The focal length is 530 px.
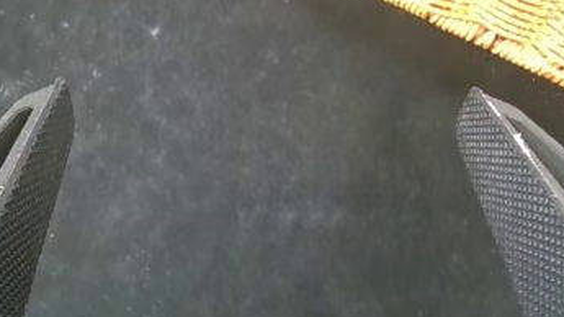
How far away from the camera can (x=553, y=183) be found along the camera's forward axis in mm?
100

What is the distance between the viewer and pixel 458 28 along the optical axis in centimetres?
24.0

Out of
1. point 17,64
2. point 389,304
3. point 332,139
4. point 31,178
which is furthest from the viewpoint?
point 17,64

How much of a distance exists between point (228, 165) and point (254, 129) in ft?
0.066

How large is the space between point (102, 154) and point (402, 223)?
0.136 meters

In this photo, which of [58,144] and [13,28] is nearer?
[58,144]

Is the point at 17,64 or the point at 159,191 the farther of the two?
the point at 17,64

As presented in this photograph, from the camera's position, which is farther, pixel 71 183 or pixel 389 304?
pixel 71 183

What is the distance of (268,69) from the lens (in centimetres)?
24.9

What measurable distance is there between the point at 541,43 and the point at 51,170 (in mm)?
191

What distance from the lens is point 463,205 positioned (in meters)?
0.219

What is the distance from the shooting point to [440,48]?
244 mm

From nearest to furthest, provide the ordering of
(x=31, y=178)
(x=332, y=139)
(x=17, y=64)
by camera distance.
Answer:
1. (x=31, y=178)
2. (x=332, y=139)
3. (x=17, y=64)

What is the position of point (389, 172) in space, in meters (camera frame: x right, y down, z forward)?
(0.044, 0.005, 0.226)

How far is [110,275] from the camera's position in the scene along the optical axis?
221mm

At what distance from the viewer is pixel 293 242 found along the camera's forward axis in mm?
220

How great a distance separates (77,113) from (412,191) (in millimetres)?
159

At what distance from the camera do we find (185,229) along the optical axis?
225 millimetres

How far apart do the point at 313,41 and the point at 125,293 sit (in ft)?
0.463

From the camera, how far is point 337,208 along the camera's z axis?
0.223m

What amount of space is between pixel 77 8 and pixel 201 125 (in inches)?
4.04

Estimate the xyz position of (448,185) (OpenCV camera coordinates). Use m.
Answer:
(0.066, 0.011, 0.222)

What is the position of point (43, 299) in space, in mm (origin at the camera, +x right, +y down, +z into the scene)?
(-102, 60, 220)
